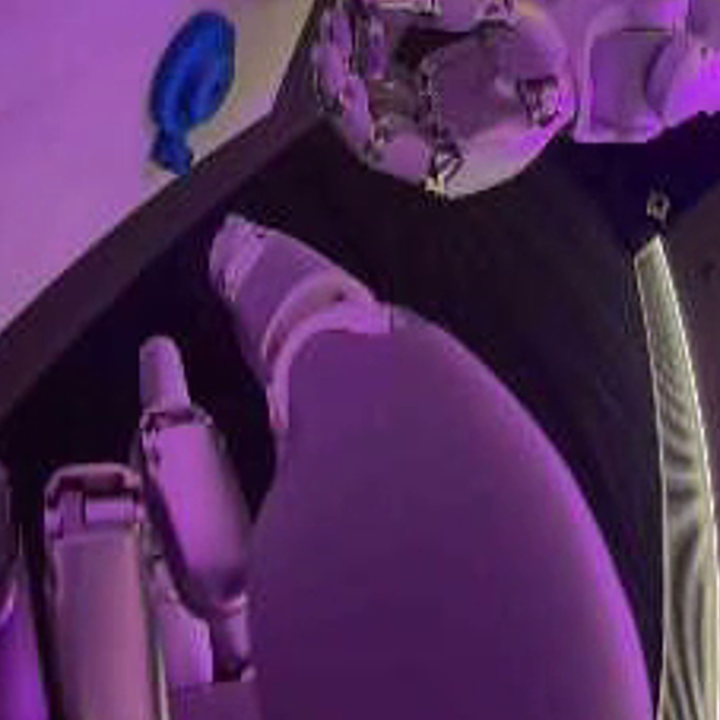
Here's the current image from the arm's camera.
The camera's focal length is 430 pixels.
closer to viewer the spot at 30,277 vs the spot at 137,153:
the spot at 30,277
closer to viewer the spot at 112,258 vs the spot at 207,77:
the spot at 207,77
closer to viewer the spot at 96,99 vs the spot at 115,163:
the spot at 96,99
the spot at 11,306 depth (from camera):
16.9 centimetres
